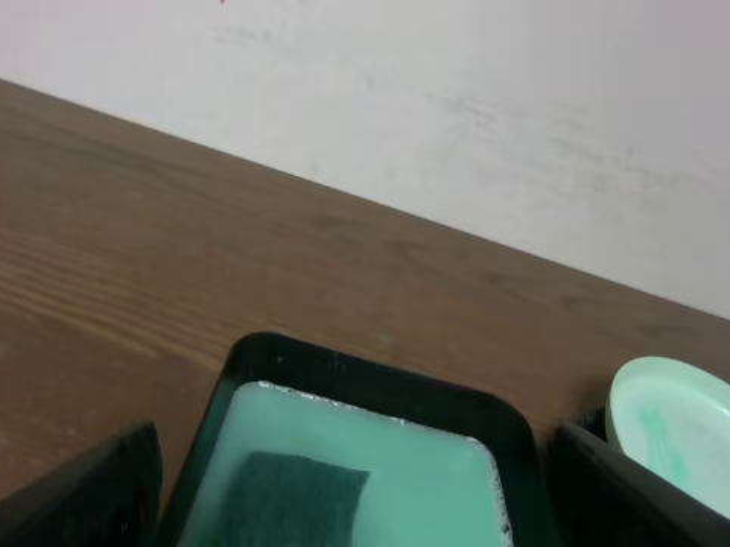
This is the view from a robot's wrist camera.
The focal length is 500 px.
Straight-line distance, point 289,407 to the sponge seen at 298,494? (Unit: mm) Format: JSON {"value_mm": 56}
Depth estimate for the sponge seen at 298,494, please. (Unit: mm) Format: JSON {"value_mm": 257}
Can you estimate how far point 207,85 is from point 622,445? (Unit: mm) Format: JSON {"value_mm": 536}
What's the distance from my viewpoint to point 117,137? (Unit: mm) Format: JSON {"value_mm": 539}
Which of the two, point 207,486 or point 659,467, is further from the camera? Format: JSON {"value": "point 659,467"}
